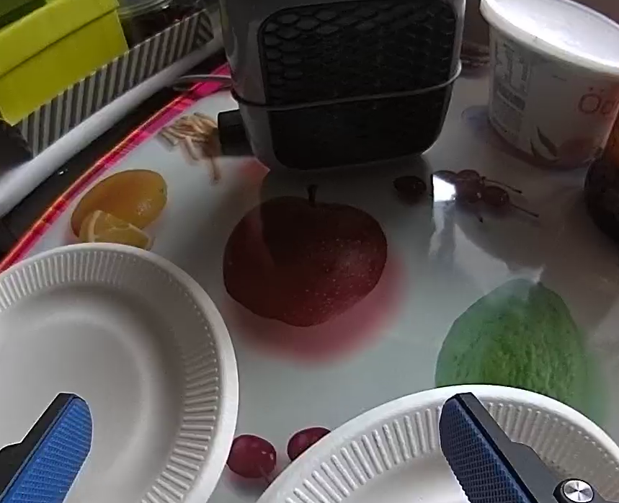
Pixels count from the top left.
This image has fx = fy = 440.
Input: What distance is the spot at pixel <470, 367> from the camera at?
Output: 181mm
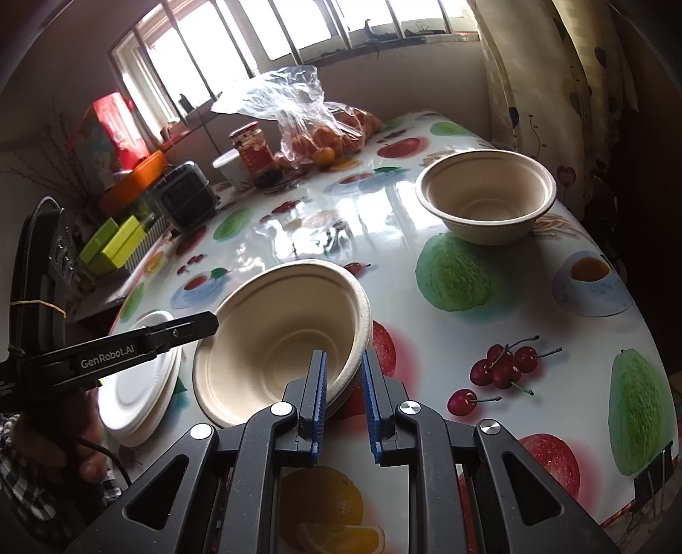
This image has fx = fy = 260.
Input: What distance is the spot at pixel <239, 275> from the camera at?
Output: 310mm
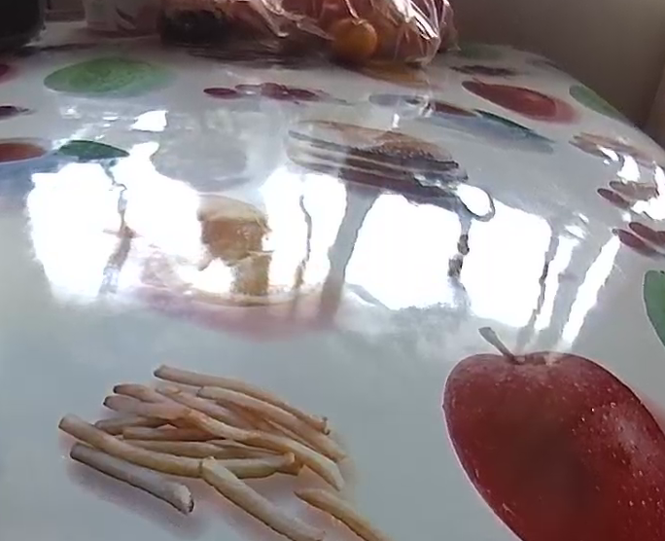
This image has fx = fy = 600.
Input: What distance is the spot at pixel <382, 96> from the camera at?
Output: 404mm
